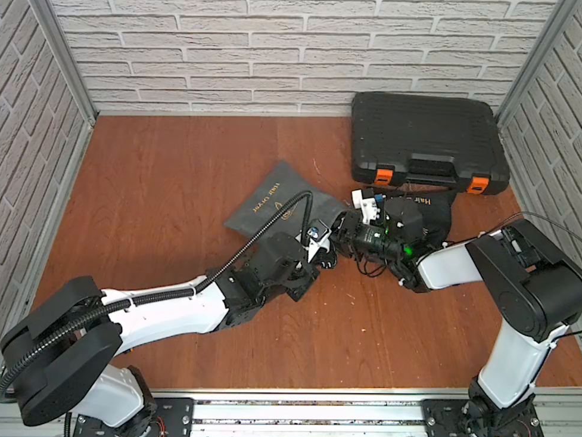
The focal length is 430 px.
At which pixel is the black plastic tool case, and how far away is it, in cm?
(463, 139), 107.1 cm
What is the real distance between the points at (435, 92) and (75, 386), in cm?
109.0
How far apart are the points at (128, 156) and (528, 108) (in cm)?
107.6
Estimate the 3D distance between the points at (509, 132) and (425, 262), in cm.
74.6
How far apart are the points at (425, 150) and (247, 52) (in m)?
0.509
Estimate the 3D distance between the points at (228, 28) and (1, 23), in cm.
47.7
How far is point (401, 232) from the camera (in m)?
0.761
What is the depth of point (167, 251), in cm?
96.6
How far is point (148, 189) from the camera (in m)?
1.069
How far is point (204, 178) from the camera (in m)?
1.091
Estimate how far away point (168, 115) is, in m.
1.248
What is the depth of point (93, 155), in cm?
115.3
